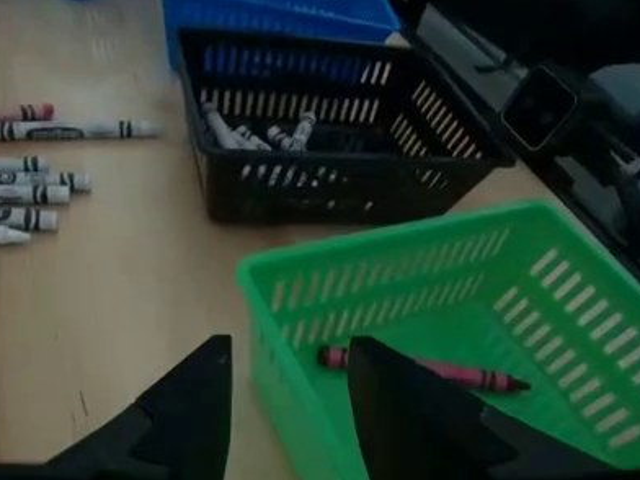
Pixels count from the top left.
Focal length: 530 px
Prompt: Spatially speaking, is the gripper on the right-hand side of the dark red crayon near [510, 386]? Answer in JSON.
Response: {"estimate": false}

Prompt: In this wrist photo, which way must the black basket near [418, 124] be shifted sideways to sit at the horizontal centre? Answer in JSON.
Response: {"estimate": "left"}

Prompt: Can you tell me whether the green basket near [484, 289] is more than 8 cm from the gripper's fingertips in a straight line? Answer in JSON.
Response: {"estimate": true}

